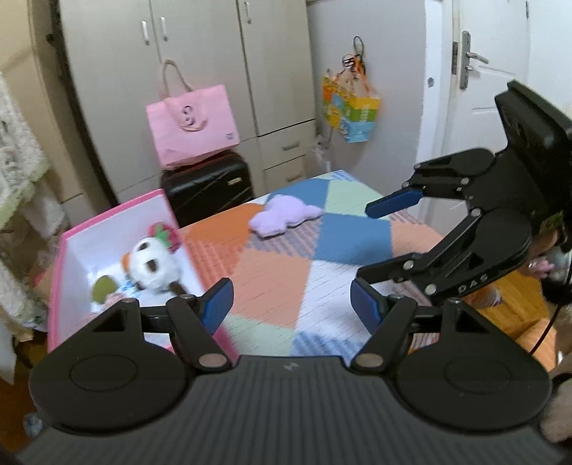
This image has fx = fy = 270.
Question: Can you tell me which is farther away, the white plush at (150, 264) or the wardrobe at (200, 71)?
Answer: The wardrobe

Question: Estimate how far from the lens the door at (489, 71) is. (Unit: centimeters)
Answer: 72.6 centimeters

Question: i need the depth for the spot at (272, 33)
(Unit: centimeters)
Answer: 96.5 centimeters

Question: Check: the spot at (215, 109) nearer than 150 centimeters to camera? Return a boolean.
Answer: True

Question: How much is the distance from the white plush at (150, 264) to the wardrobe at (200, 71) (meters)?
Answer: 0.886 meters

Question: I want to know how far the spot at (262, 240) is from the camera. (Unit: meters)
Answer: 0.453 meters

